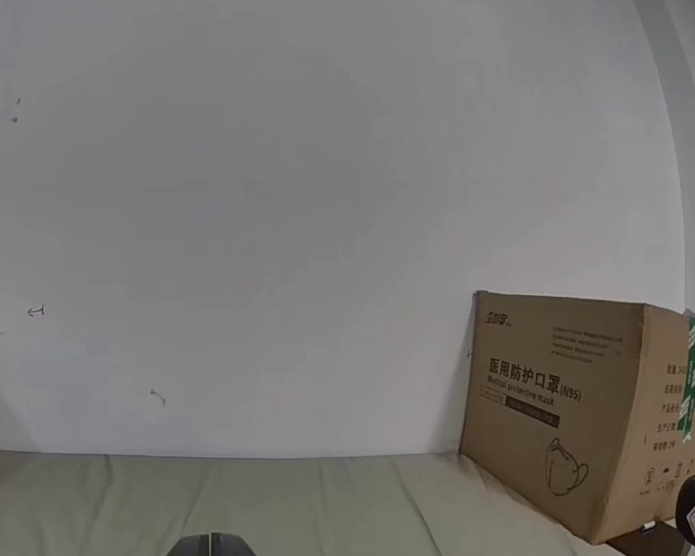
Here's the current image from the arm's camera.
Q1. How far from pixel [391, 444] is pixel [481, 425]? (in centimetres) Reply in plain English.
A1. Measured point to point, pixel [481, 425] and pixel [391, 444] are 27.7cm apart.

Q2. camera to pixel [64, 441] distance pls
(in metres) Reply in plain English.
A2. From where the picture was taken, pixel [64, 441] is about 0.881m away.

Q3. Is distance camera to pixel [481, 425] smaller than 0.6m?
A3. No

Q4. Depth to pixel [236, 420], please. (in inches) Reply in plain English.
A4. The camera sees pixel [236, 420] at a depth of 41.3in.

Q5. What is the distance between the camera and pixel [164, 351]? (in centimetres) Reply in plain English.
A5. Measured from the camera, pixel [164, 351] is 99.4cm away.

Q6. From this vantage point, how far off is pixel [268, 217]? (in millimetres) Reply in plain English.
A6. The distance between the lens and pixel [268, 217] is 1101mm.

